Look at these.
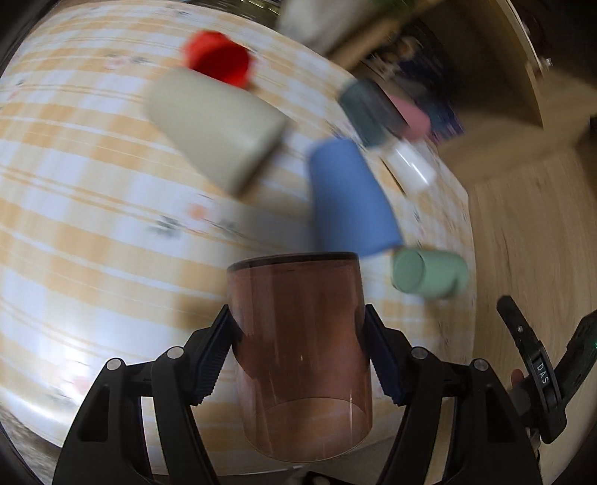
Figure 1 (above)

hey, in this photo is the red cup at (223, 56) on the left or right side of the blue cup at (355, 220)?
left
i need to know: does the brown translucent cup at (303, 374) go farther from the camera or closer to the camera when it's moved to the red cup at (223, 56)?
farther
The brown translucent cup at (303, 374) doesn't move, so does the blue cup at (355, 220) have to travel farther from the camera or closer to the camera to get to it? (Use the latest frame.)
closer
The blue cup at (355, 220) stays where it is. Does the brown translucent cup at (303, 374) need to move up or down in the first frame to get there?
up
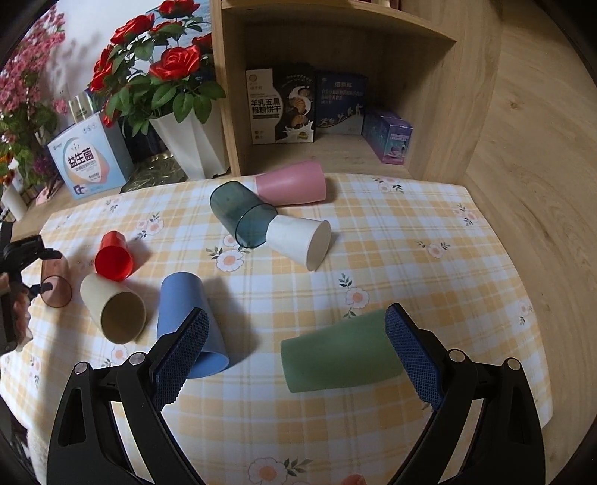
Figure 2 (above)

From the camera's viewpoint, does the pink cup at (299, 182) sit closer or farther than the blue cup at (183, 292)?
farther
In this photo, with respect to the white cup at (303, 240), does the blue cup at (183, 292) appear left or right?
left
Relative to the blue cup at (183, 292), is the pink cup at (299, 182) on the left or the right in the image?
right
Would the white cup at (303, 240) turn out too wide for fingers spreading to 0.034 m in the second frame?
yes
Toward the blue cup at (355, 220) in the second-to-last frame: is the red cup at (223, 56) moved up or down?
down
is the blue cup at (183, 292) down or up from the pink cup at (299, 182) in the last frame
down
